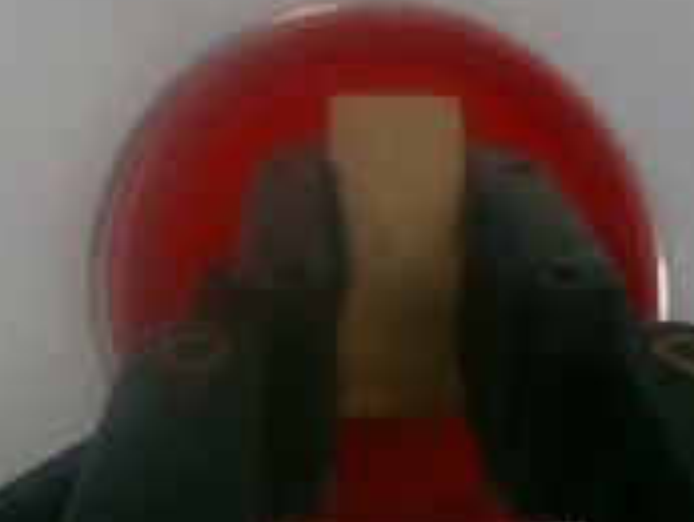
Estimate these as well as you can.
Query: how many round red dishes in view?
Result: just one
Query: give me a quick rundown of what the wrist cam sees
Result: Two dark gripper fingers are on either side of a tan rectangular block. Behind it is a round red dish on a pale, whitish surface. The image is a bit dim and blurry.
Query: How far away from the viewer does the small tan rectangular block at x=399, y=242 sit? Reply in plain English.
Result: Maybe 3.7 inches.
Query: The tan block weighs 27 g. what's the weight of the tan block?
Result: The tan block weighs 27 g.
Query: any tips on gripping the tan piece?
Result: grip it squarely by its long sides
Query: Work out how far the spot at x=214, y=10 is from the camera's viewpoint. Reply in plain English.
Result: Its depth is about 5.3 inches.
